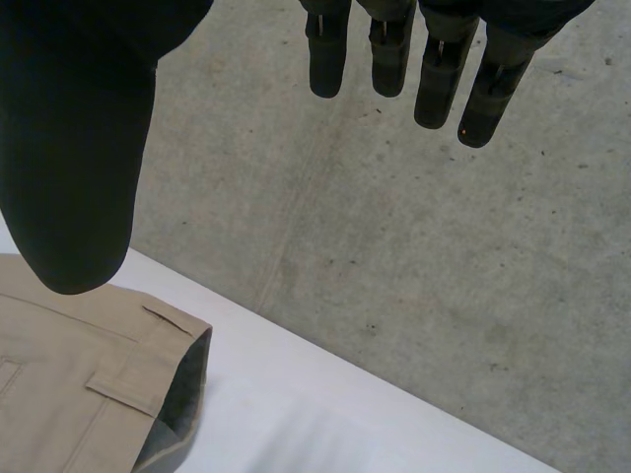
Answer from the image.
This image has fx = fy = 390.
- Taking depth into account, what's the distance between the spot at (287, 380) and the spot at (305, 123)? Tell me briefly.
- Somewhere around 43.5cm.
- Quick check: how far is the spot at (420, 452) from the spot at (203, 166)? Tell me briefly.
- Looks like 61.1cm.
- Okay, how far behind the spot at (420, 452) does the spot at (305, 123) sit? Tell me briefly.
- 19.5cm.
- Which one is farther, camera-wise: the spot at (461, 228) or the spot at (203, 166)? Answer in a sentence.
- The spot at (203, 166) is more distant.
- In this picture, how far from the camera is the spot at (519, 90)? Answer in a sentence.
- The spot at (519, 90) sits about 59.7cm away.
